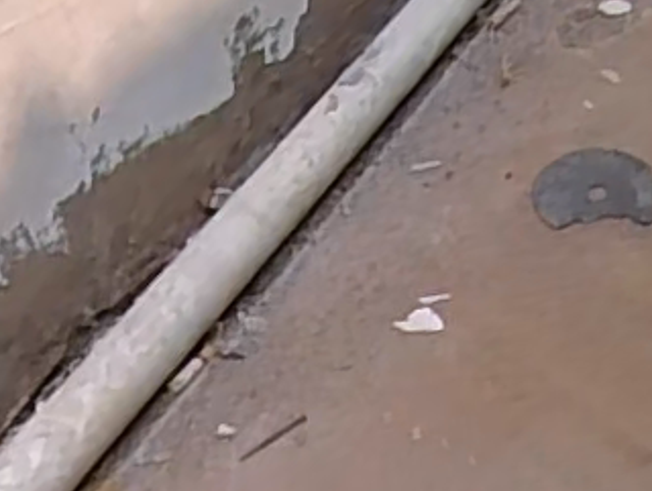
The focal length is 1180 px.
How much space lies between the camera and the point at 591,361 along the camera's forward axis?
2.521 ft

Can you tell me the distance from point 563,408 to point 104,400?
289 mm

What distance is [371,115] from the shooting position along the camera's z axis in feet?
3.020

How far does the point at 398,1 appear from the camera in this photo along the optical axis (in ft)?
3.289

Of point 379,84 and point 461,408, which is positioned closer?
point 461,408

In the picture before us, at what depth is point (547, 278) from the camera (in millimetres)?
826

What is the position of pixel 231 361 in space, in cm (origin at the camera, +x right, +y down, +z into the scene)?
(-6.4, 8.0, 82.0)

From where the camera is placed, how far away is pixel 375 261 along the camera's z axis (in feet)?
2.840

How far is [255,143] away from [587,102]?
266 mm

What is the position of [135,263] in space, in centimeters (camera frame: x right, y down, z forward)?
(-13.1, 1.3, 84.9)

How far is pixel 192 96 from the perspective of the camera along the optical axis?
0.846m

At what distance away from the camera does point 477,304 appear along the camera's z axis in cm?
82.3

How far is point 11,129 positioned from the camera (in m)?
0.726

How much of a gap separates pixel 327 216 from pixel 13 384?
10.00 inches

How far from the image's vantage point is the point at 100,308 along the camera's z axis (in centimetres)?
83.2

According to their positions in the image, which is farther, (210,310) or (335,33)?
(335,33)

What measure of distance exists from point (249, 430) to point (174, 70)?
24.9 cm

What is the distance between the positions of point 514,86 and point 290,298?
0.902 feet

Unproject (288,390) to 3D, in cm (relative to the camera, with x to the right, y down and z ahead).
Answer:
(-2.5, 9.7, 79.6)

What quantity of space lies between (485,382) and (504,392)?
0.050 feet
